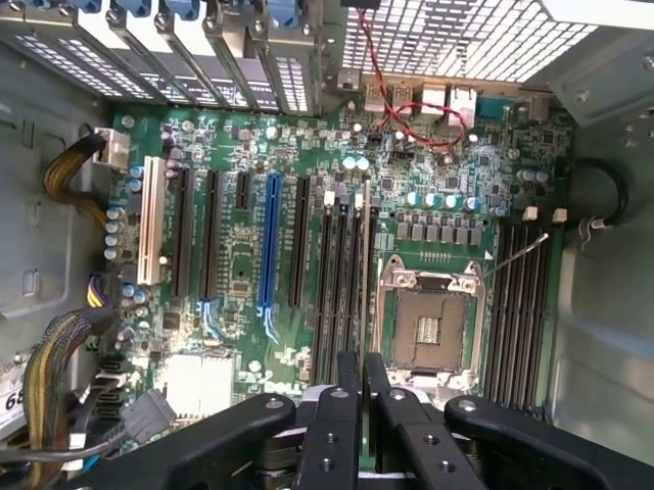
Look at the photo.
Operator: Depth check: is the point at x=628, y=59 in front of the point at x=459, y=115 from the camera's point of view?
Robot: yes
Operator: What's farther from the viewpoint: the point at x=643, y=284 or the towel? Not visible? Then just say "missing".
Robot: missing
